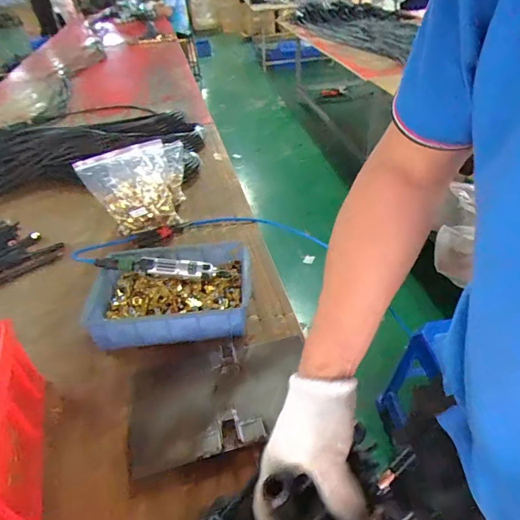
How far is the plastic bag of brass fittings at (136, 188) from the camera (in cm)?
93.7
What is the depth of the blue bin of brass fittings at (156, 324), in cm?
75.3
